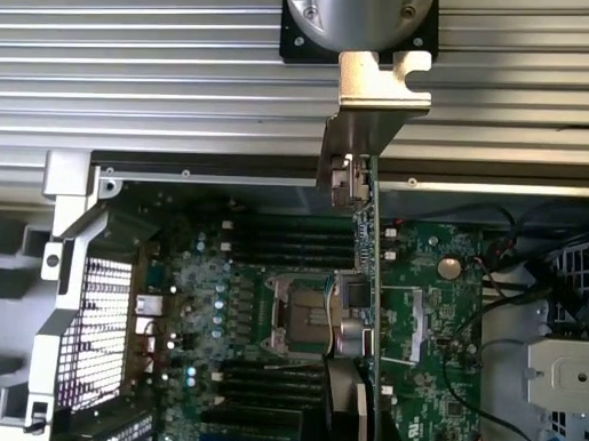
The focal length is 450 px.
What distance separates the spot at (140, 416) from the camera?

The spot at (140, 416) sits about 37.2 centimetres away.

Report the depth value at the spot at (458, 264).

About 39.4 centimetres.

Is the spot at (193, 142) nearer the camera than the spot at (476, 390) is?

No.

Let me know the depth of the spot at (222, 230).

Its depth is about 42.4 centimetres.

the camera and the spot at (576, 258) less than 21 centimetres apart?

No.

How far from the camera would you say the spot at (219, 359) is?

The depth is 40.7 centimetres.

